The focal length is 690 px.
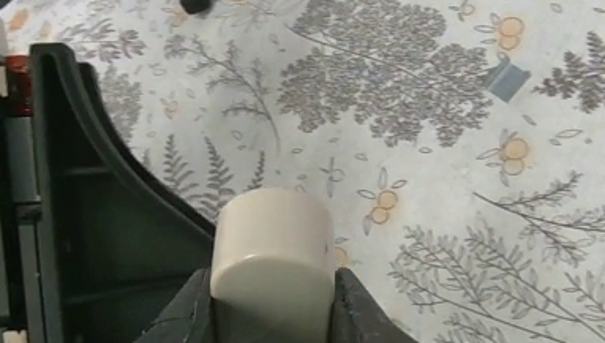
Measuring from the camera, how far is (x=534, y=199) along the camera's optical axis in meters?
0.28

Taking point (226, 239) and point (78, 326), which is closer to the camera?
point (226, 239)

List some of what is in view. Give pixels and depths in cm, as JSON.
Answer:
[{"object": "beige stapler", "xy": [272, 248], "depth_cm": 11.2}]

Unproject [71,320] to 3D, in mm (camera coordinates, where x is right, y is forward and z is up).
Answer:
(-71, 206, -46)

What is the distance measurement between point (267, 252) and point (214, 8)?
0.34 metres

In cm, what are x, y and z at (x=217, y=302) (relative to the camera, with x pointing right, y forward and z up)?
(-1.5, 11.7, -2.3)

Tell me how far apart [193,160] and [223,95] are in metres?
0.04

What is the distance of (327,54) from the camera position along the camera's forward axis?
14.48 inches

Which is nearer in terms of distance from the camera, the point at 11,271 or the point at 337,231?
the point at 11,271

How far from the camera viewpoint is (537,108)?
29.7cm

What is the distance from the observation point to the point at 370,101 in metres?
0.34

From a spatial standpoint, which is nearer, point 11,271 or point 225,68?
point 11,271

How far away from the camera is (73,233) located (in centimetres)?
21.1

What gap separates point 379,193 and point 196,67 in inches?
6.25

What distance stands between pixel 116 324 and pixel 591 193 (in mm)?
187

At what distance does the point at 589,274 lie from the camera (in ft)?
0.86

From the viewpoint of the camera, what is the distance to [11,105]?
8.33 inches

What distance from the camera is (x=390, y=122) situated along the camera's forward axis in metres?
0.33
